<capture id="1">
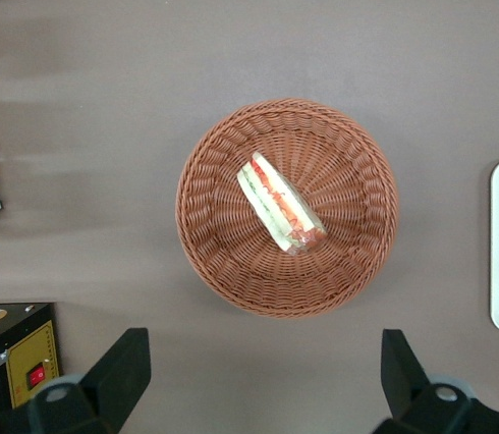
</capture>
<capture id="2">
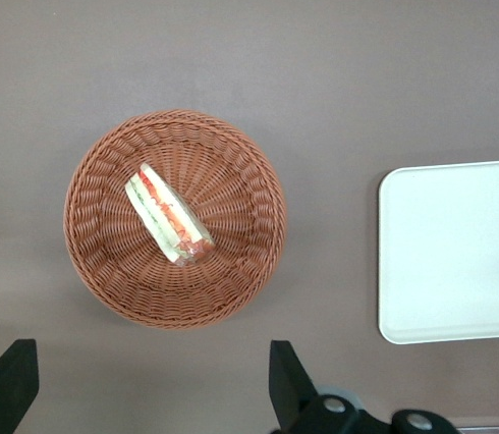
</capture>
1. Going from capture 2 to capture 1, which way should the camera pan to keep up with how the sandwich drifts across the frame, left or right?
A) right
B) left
A) right
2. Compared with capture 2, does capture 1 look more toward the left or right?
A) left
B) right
A) left
